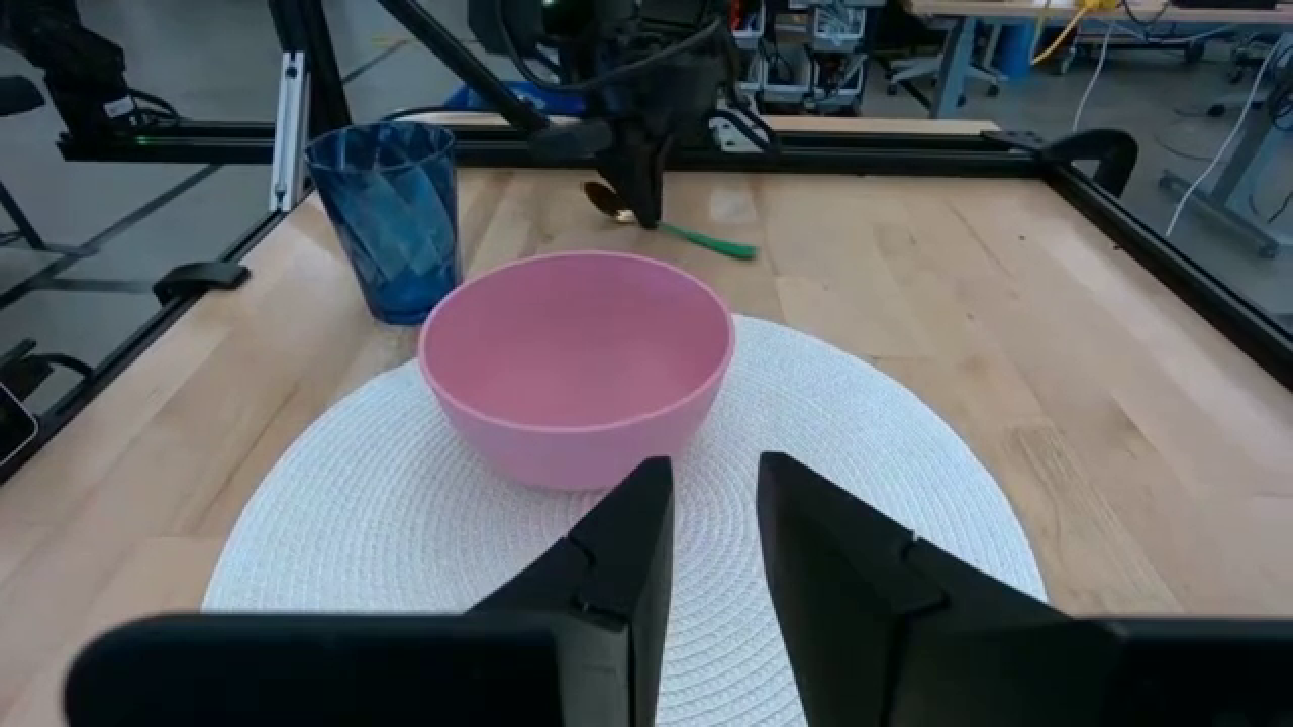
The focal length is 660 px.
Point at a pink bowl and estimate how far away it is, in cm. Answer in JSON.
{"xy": [576, 344], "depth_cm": 38.7}
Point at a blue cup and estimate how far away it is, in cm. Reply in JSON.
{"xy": [407, 273], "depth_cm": 42.1}
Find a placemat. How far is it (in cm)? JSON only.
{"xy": [384, 528], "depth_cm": 30.5}
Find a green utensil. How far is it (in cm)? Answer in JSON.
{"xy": [599, 192], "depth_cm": 57.9}
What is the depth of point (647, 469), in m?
0.098
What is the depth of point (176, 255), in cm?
222.8
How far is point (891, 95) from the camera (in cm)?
342.5
